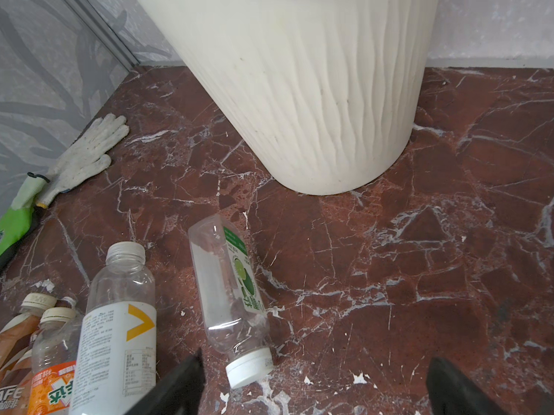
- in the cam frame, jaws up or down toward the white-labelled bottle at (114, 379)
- Down.
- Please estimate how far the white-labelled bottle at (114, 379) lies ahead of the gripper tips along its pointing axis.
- 8.6 centimeters.
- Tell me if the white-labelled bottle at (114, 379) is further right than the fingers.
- No.
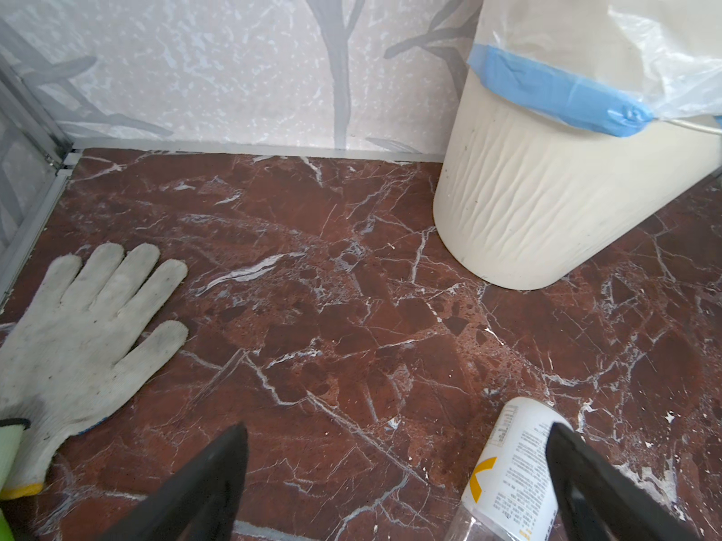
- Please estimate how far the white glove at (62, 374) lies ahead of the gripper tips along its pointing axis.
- 14.3 centimeters.
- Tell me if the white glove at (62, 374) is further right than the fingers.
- No.
